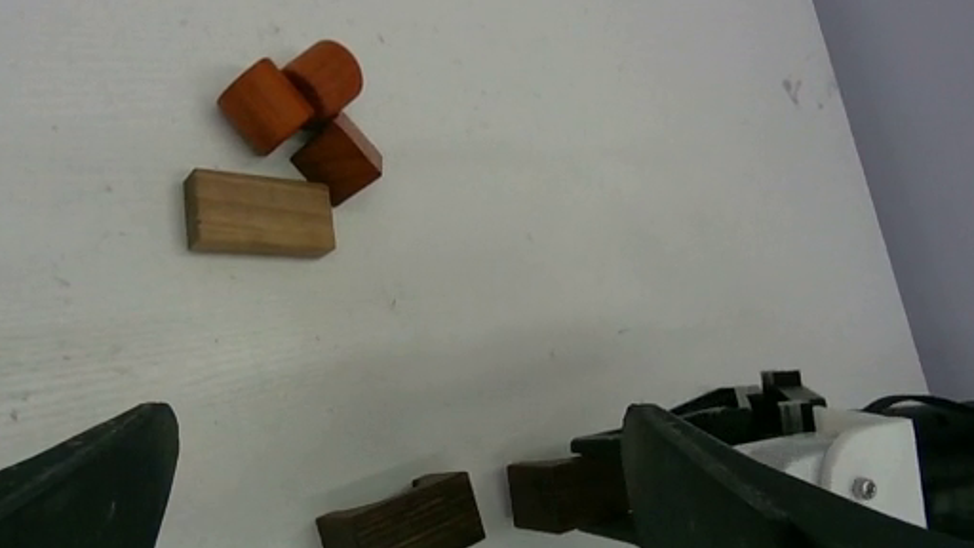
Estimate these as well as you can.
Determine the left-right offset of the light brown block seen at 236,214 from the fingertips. 6.9 cm to the left.
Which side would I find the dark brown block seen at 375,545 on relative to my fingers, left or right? Left.
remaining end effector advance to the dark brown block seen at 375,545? Approximately 4.7 cm.
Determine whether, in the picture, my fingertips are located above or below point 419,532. Above.
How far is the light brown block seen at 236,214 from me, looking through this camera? Approximately 29.5 cm.
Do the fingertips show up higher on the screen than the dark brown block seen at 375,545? Yes.
